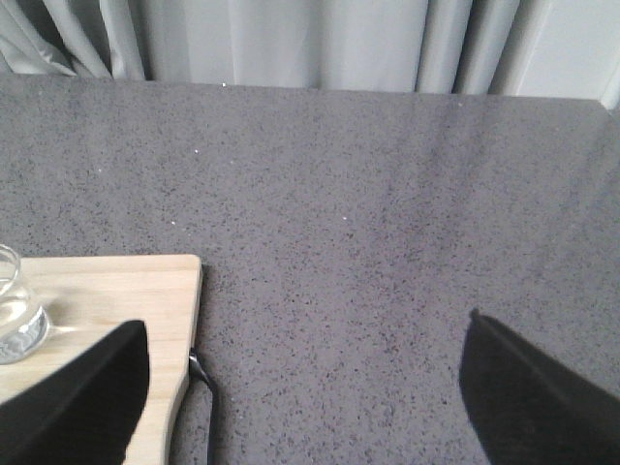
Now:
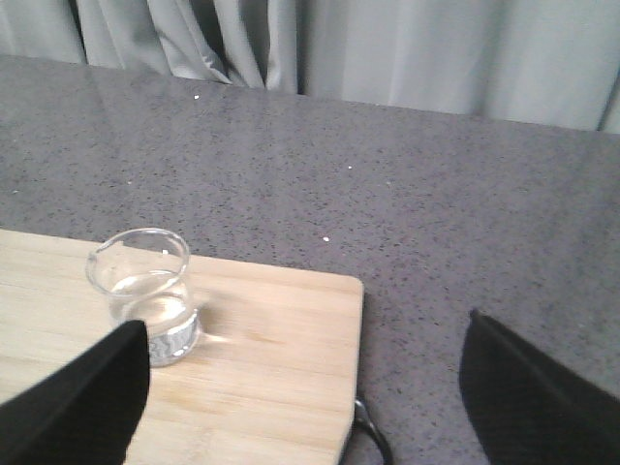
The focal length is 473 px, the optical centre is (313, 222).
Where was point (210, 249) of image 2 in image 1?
[61, 248]
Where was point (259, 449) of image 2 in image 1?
hidden
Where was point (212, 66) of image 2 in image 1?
[52, 60]
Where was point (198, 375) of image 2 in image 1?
[50, 362]
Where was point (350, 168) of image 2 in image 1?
[196, 151]
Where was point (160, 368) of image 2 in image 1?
[15, 362]
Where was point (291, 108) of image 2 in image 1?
[138, 95]
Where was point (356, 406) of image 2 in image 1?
[190, 360]
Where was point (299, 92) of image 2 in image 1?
[147, 78]
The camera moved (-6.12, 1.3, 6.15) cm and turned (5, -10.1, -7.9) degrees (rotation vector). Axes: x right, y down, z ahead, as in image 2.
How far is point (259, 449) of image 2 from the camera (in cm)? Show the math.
Same point in image 1: hidden, so can't triangulate
Depth by eye ~ 22.6 cm
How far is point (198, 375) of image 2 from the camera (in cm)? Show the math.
Same point in image 1: (50, 362)
Lens distortion: small
Corrected for the turn = (50, 362) rotated by (-5, 10.1, 7.9) degrees = (127, 364)
Shift in x = 127 - 198 = -71 px
Pixels from centre = 127 - 313 = -186 px
Depth = (focal length * move right - pixels from centre * move ahead) / shift = (473 * (-6.12) - (-186) * 6.15) / (-71) = (-2894.76 - (-1143.9)) / (-71) = -1750.86 / (-71) = 24.7 cm
